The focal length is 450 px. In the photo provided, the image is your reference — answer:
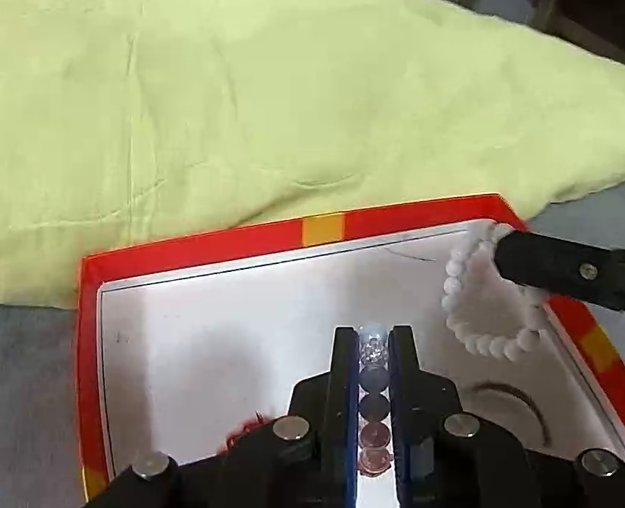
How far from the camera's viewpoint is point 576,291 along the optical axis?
0.124m

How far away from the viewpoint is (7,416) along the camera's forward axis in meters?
0.189

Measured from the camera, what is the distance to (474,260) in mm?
163

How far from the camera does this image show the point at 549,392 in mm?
213

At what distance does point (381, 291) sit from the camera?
0.254 m

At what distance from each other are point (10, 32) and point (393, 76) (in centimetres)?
31.6

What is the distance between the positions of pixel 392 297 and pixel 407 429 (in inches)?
6.82

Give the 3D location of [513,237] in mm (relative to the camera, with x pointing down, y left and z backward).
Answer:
(-5, -72, -150)

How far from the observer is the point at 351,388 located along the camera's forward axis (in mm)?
97

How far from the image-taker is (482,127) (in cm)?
29.8

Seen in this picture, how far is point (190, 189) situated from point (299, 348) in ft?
0.331

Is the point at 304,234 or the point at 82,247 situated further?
the point at 304,234

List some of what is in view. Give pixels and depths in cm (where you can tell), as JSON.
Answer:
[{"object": "white bead bracelet", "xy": [471, 339]}, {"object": "pale green quilt", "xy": [147, 118], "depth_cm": 22.3}, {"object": "red box tray", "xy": [104, 381], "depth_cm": 20.7}]

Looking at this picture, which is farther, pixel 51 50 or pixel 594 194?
pixel 594 194

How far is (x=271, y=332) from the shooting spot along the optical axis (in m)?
0.234

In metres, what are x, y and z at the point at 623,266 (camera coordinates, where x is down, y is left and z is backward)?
(0.005, -0.086, -0.104)

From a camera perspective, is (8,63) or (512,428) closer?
(512,428)

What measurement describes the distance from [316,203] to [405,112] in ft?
0.324
